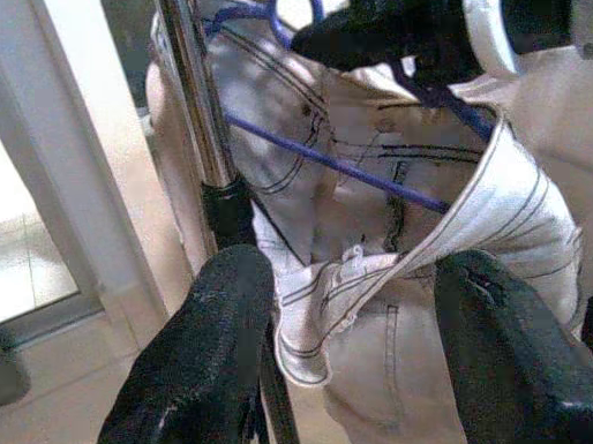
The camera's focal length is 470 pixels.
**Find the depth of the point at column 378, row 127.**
0.328 m

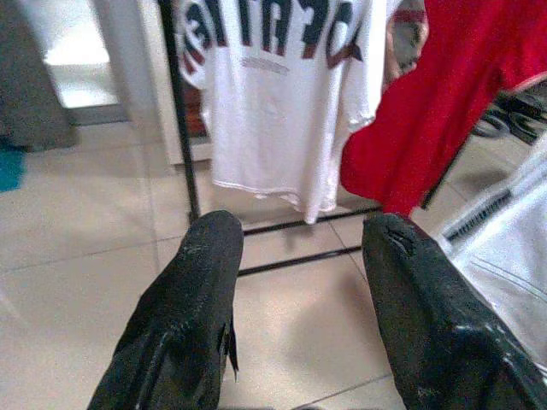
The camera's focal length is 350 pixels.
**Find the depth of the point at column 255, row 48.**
0.602 m

